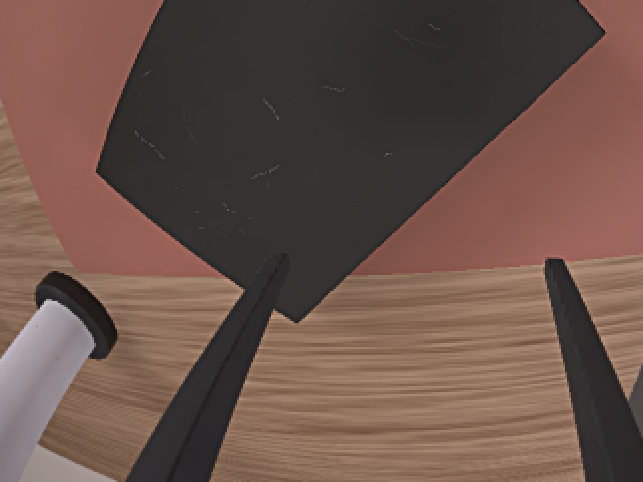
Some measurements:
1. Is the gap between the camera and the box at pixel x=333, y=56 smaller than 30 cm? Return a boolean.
True
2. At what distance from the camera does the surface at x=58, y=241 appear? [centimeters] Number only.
30.4
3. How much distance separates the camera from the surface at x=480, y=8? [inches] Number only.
4.7
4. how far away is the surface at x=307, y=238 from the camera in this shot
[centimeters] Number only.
19.5
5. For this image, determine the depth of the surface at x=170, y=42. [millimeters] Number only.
156
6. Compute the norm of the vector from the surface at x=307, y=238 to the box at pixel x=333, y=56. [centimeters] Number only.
8.4
